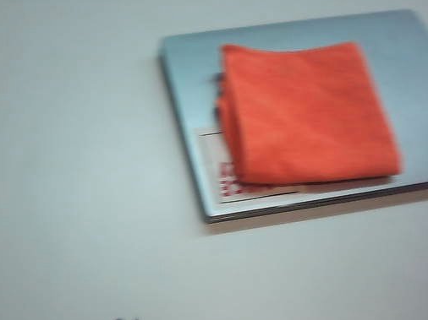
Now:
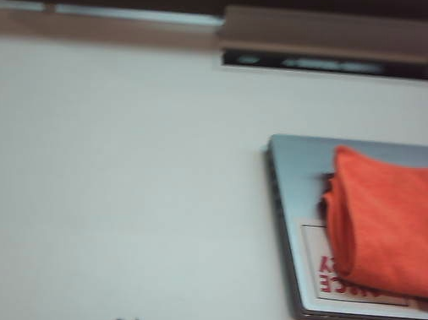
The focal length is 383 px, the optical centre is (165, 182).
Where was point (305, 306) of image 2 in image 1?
[211, 214]
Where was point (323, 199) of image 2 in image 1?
[217, 105]
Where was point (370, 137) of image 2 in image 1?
[262, 16]
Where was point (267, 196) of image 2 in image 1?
[168, 108]
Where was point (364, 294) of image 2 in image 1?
[259, 189]
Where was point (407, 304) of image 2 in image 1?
[296, 190]
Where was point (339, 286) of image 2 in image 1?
[238, 188]
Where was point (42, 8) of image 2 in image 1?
out of view
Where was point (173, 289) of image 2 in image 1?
[92, 227]
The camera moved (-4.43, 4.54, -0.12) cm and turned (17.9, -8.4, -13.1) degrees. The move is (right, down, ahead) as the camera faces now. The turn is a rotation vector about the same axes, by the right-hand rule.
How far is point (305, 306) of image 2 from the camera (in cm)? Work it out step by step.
Same point in image 1: (211, 214)
Lens distortion: small
Corrected for the turn = (211, 214) rotated by (-17.9, 8.4, 13.1) degrees = (252, 362)
Shift in y = 362 - 306 = 56 px
Pixels from centre = 362 - 182 = 180 px
Depth = (focal length * move down - pixels from centre * move ahead) / shift = (383 * 4.54 - 180 * (-0.12)) / 56 = (1738.82 - (-21.6)) / 56 = 1760.42 / 56 = 31.4 cm
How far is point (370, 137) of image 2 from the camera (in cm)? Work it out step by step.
Same point in image 1: (262, 16)
Lens distortion: small
Corrected for the turn = (262, 16) rotated by (-17.9, 8.4, 13.1) degrees = (337, 170)
Shift in x = 337 - 370 = -33 px
Pixels from centre = 337 - 165 = 172 px
Depth = (focal length * move right - pixels from centre * move ahead) / shift = (383 * (-4.43) - 172 * (-0.12)) / (-33) = (-1696.69 - (-20.64)) / (-33) = -1676.05 / (-33) = 50.8 cm
